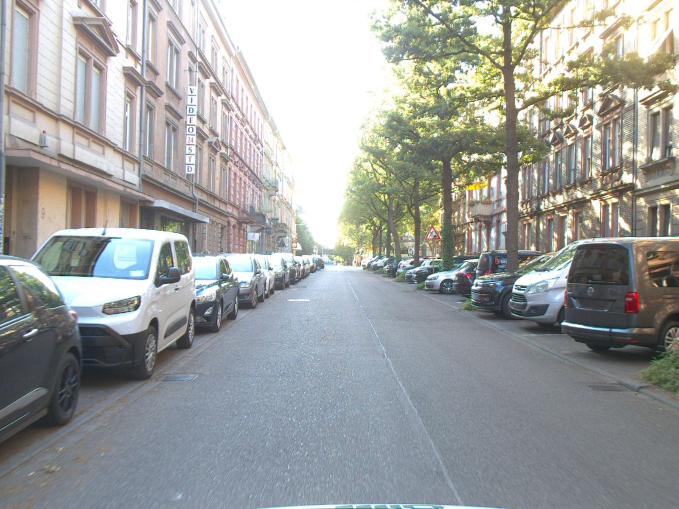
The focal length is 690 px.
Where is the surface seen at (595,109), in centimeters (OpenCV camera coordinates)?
(1221, -661, 3245)

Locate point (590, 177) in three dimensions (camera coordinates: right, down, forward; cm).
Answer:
(1204, -354, 3267)

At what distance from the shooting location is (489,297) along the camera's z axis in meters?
17.6

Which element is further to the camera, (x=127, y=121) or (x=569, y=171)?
(x=569, y=171)

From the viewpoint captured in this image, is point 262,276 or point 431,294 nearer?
point 262,276

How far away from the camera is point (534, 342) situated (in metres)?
13.0

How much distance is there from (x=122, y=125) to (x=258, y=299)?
899 centimetres

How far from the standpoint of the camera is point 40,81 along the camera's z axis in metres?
17.7

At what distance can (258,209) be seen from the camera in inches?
2402

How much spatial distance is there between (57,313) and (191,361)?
432cm

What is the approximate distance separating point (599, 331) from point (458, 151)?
2036 centimetres

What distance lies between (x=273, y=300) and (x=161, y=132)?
1066cm

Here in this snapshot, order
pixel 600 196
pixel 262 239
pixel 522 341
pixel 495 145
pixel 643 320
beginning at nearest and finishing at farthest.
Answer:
pixel 643 320
pixel 522 341
pixel 495 145
pixel 600 196
pixel 262 239

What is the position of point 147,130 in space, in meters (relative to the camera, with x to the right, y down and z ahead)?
(-7.69, -4.71, 27.50)

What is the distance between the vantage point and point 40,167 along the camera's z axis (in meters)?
17.9

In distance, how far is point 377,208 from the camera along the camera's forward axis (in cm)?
7290

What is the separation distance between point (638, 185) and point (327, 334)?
1922 cm

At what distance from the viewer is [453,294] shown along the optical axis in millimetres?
28874

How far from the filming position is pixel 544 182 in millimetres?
40943

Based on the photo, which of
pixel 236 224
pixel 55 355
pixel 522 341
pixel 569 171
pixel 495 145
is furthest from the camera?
pixel 236 224

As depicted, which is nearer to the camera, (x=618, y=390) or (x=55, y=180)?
(x=618, y=390)

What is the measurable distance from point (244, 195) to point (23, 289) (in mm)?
52820

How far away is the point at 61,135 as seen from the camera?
18.9m
